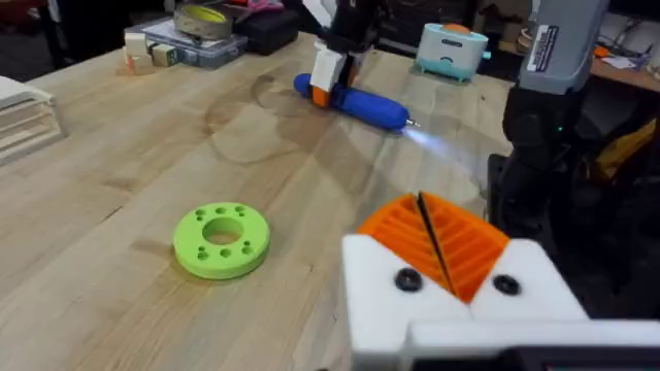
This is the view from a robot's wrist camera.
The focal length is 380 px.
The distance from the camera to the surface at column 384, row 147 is 555 millimetres.
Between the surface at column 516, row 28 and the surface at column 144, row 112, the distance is 1510 millimetres.
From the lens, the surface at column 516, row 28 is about 1513 millimetres away.
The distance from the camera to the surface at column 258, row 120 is 573 millimetres.
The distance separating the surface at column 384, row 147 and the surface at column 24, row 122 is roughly 456 millimetres.
